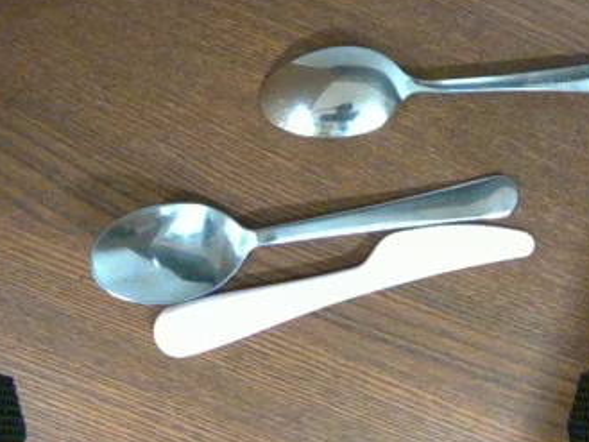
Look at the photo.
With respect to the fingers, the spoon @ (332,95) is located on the right.
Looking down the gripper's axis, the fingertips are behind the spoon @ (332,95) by 19 cm.
